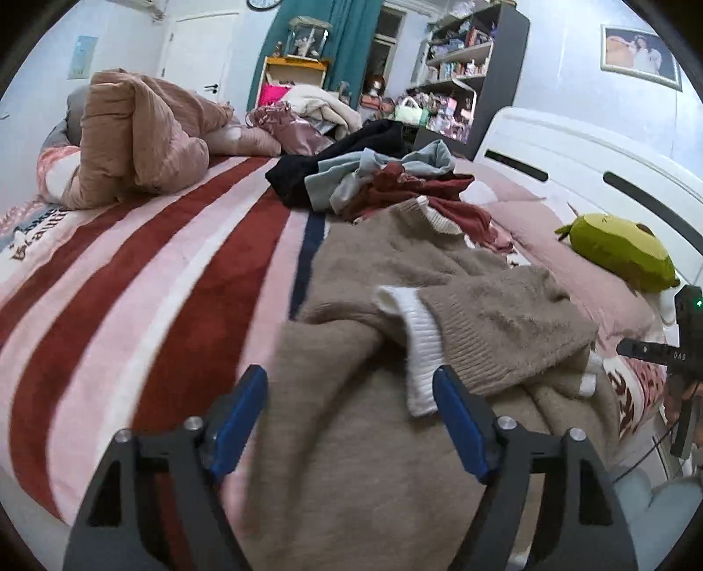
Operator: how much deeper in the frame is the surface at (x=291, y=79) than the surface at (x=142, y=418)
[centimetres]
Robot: About 187.5 cm further away.
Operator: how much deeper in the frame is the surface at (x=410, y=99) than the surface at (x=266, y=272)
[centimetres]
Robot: About 139.9 cm further away.
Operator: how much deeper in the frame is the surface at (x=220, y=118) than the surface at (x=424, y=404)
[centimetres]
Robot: About 46.8 cm further away.
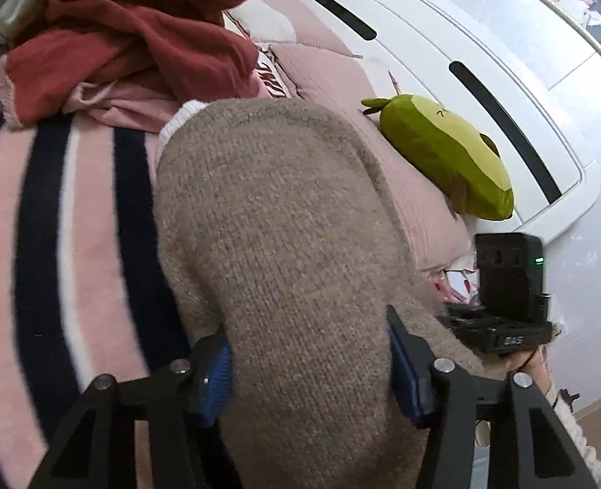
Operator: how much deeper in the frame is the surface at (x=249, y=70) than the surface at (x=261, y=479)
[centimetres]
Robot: About 17.2 cm further away.
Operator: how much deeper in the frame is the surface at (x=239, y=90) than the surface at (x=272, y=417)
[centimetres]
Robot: About 17.4 cm further away.
